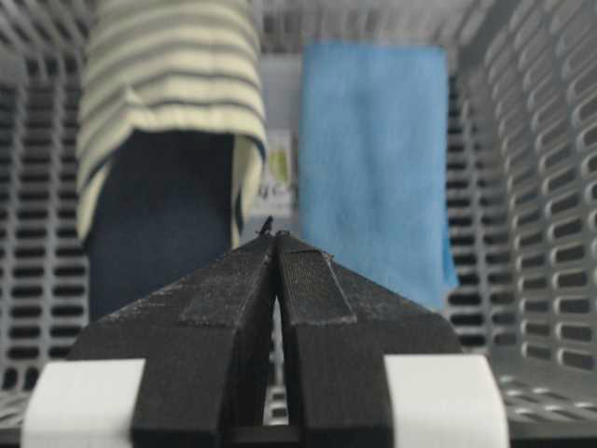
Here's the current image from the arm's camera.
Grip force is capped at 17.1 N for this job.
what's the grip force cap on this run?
17.1 N
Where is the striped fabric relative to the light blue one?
The striped fabric is to the left of the light blue one.
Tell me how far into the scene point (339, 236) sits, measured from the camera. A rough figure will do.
Roughly 326 millimeters.
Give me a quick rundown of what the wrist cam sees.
The camera looks down into a grey plastic basket with slotted sides. A striped cream and dark fabric item lies at the left and a plain light blue cloth at the right. The black gripper fingers with white pads come in from the bottom of the frame.
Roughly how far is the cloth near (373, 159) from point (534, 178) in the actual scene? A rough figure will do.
~135 millimeters
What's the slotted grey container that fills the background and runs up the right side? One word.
Basket
